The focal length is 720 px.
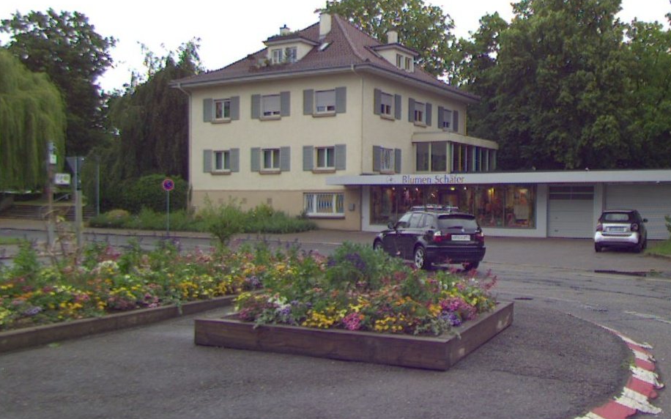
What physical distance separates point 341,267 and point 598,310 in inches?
212

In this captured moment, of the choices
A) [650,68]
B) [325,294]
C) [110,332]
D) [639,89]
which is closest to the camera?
[325,294]

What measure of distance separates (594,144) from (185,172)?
89.8 ft

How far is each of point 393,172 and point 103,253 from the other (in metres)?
28.6

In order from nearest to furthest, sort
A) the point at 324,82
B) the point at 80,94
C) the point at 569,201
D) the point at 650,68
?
the point at 569,201 < the point at 324,82 < the point at 650,68 < the point at 80,94

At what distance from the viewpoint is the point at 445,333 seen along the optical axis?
6.21 metres

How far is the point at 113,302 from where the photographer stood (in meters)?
8.11

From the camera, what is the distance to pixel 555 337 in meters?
7.37

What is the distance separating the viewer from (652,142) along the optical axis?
4562 cm

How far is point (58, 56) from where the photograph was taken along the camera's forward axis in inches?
2974

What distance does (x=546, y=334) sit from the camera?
743 cm

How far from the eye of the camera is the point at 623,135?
46446mm

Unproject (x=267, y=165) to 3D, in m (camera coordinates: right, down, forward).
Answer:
(-4.07, -2.54, 44.73)

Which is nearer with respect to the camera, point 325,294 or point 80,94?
point 325,294

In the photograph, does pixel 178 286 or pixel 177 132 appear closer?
pixel 178 286

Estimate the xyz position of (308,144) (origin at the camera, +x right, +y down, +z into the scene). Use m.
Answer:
(-1.49, -3.68, 42.98)

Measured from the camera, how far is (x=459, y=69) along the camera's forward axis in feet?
187

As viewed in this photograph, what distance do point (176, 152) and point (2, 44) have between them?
32.1m

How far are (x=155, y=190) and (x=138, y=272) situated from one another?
41057mm

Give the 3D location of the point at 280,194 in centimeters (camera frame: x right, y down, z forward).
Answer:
(-324, -86, 4421)

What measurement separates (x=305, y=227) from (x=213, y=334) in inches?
1261

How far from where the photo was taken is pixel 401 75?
43820 millimetres
